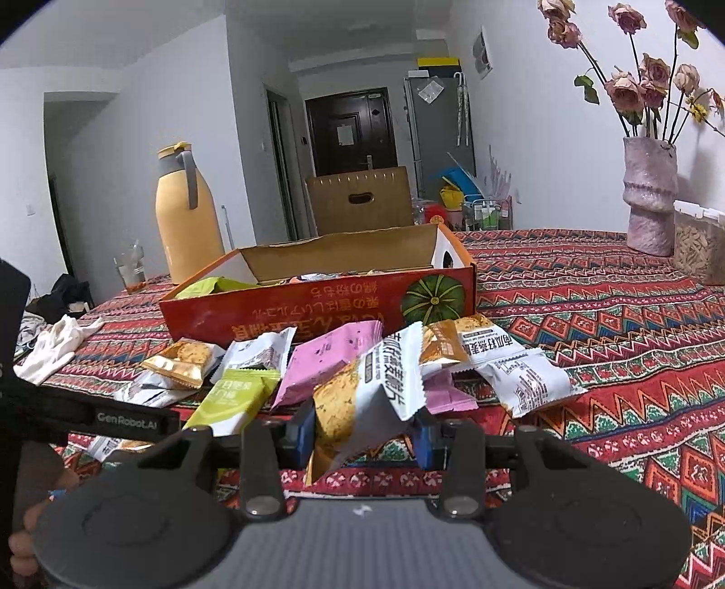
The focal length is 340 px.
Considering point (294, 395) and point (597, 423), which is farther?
point (294, 395)

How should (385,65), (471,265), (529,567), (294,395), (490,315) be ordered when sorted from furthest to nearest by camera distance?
1. (385,65)
2. (490,315)
3. (471,265)
4. (294,395)
5. (529,567)

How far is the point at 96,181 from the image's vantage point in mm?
2540

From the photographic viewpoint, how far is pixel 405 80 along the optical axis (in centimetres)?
244.3

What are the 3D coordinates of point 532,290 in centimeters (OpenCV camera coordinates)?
(21.5, -4.7, 39.2)

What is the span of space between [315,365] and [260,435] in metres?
0.157

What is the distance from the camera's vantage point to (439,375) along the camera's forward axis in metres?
0.214

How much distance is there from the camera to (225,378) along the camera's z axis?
260 millimetres

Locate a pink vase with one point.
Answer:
[648, 199]

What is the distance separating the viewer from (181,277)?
2.160 feet

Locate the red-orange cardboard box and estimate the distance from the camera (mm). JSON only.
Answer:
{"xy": [317, 317], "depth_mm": 310}

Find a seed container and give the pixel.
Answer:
[700,249]

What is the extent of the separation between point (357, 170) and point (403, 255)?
4529mm

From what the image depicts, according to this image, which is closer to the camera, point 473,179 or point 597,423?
point 597,423

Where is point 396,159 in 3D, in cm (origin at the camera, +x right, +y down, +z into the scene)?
(46.5, -238.7, 437.2)

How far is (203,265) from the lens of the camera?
665 millimetres

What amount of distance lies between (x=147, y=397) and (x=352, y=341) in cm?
19.9

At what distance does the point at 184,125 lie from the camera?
2323mm

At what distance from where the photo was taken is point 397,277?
28.5 centimetres

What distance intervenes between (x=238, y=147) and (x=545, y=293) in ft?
9.359
